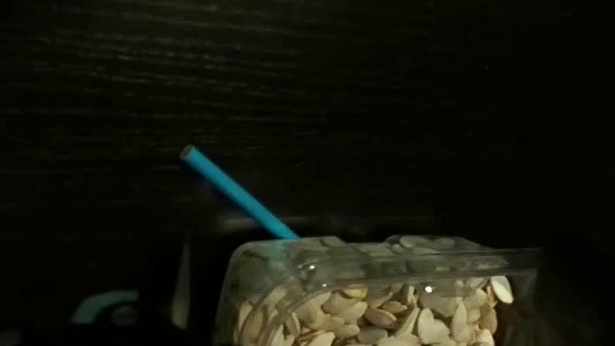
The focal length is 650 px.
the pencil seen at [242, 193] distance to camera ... 28.2 cm
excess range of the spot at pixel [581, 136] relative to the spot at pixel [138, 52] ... 14.1 cm
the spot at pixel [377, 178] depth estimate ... 32.3 cm
